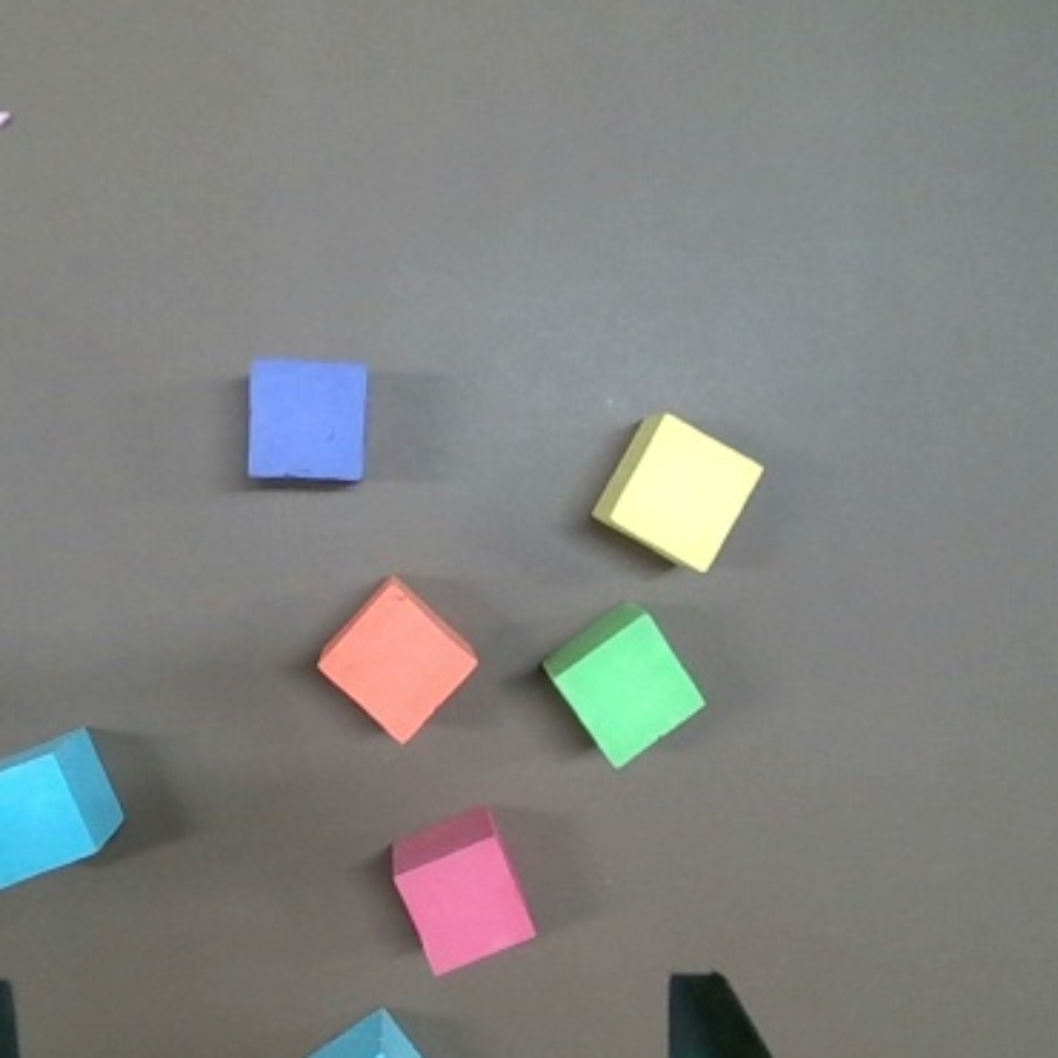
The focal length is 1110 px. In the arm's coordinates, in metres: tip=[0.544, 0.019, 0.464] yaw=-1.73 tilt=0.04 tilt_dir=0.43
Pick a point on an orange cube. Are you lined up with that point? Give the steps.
Orange cube: at (396, 656)
Where the gripper would land: (408, 639)
Error right in the image ≈ -0.007 m
Error up in the image ≈ -0.009 m
Image right, in the arm's axes = (cos(yaw), sin(yaw)) = (cos(-1.73), sin(-1.73)) = (-0.159, -0.987)
Image up, in the arm's axes = (-sin(yaw), cos(yaw)) = (0.987, -0.159)
Move = error right × image right + error up × image up = -0.007 × (-0.159, -0.987) + (-0.009) × (0.987, -0.159) = (-0.008, 0.008) m
Goal = tip + move = (0.544, 0.019) + (-0.008, 0.008) = (0.536, 0.027) m
Distance to move = √((-0.008)² + 0.008²) = 0.011 m
Lined up (within 0.02 m)? 0.011 < 0.02, so yes
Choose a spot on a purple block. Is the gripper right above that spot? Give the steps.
Purple block: at (307, 404)
Where the gripper would land: (408, 639)
Error right in the image ≈ -0.050 m
Error up in the image ≈ 0.121 m
Image right, in the arm's axes = (cos(yaw), sin(yaw)) = (cos(-1.73), sin(-1.73)) = (-0.159, -0.987)
Image up, in the arm's axes = (-sin(yaw), cos(yaw)) = (0.987, -0.159)
Move = error right × image right + error up × image up = -0.050 × (-0.159, -0.987) + 0.121 × (0.987, -0.159) = (0.127, 0.030) m
Goal = tip + move = (0.544, 0.019) + (0.127, 0.030) = (0.671, 0.049) m
Distance to move = √(0.127² + 0.030²) = 0.130 m
Lined up (within 0.02 m)? 0.130 ≥ 0.02, so no
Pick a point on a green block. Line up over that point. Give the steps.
Green block: at (619, 676)
Where the gripper would land: (408, 639)
Error right in the image ≈ 0.108 m
Error up in the image ≈ -0.020 m
Image right, in the arm's axes = (cos(yaw), sin(yaw)) = (cos(-1.73), sin(-1.73)) = (-0.159, -0.987)
Image up, in the arm's axes = (-sin(yaw), cos(yaw)) = (0.987, -0.159)
Move = error right × image right + error up × image up = 0.108 × (-0.159, -0.987) + (-0.020) × (0.987, -0.159) = (-0.037, -0.103) m
Goal = tip + move = (0.544, 0.019) + (-0.037, -0.103) = (0.507, -0.084) m
Distance to move = √((-0.037)² + (-0.103)²) = 0.109 m
Lined up before the move (within 0.02 m)? 0.109 ≥ 0.02, so no
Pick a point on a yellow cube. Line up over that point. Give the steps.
Yellow cube: at (676, 496)
Where the gripper would land: (408, 639)
Error right in the image ≈ 0.137 m
Error up in the image ≈ 0.072 m
Image right, in the arm's axes = (cos(yaw), sin(yaw)) = (cos(-1.73), sin(-1.73)) = (-0.159, -0.987)
Image up, in the arm's axes = (-sin(yaw), cos(yaw)) = (0.987, -0.159)
Move = error right × image right + error up × image up = 0.137 × (-0.159, -0.987) + 0.072 × (0.987, -0.159) = (0.049, -0.147) m
Goal = tip + move = (0.544, 0.019) + (0.049, -0.147) = (0.593, -0.128) m
Distance to move = √(0.049² + (-0.147)²) = 0.155 m
Lined up before the move (within 0.02 m)? 0.155 ≥ 0.02, so no
